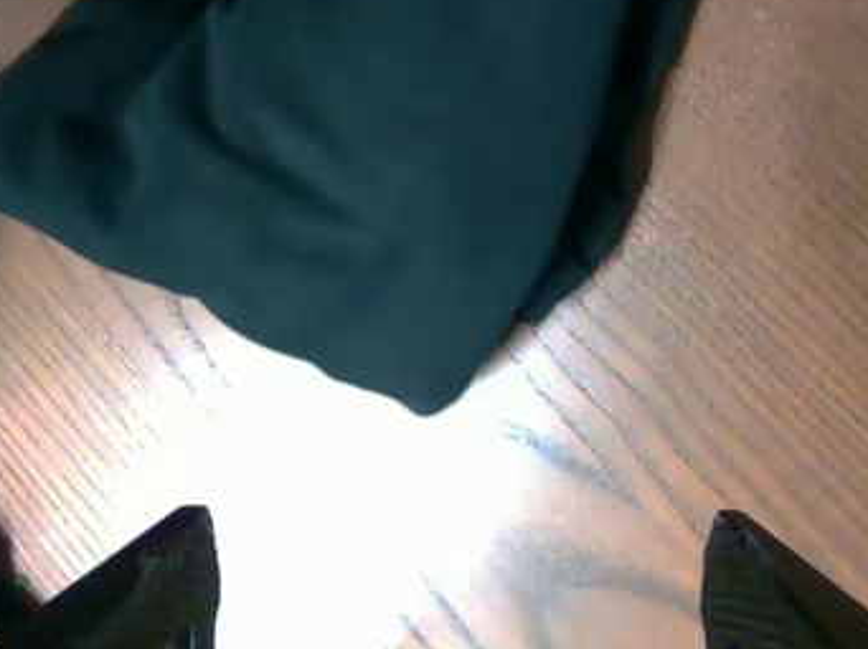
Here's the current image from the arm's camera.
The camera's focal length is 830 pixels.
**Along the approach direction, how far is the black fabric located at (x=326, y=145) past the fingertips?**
7 inches

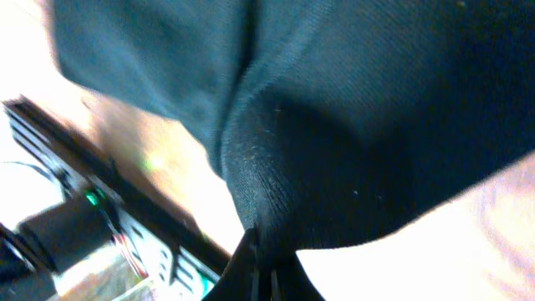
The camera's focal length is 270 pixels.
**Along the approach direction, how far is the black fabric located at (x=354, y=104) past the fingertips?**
2 inches

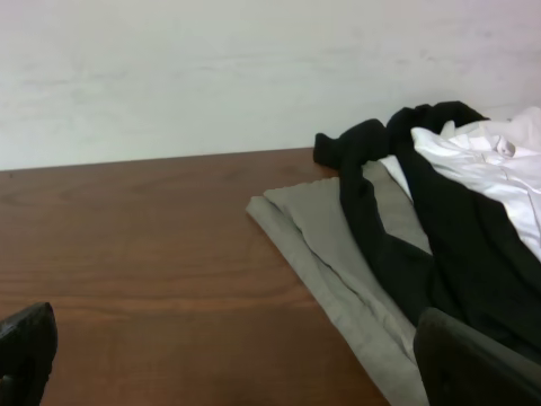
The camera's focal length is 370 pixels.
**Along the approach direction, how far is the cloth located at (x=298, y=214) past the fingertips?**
12 inches

